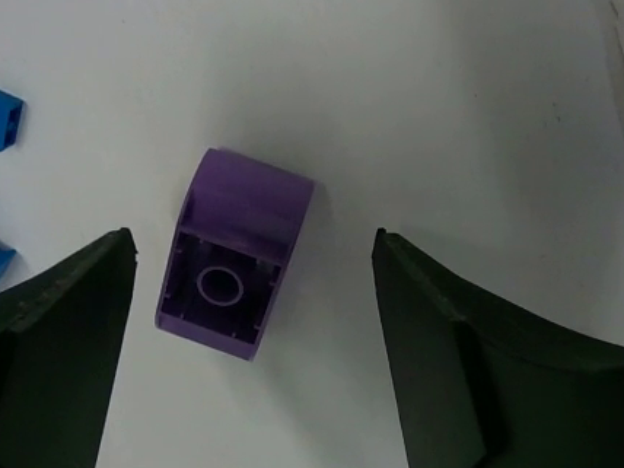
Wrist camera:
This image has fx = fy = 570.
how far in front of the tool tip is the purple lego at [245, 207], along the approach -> 9 mm
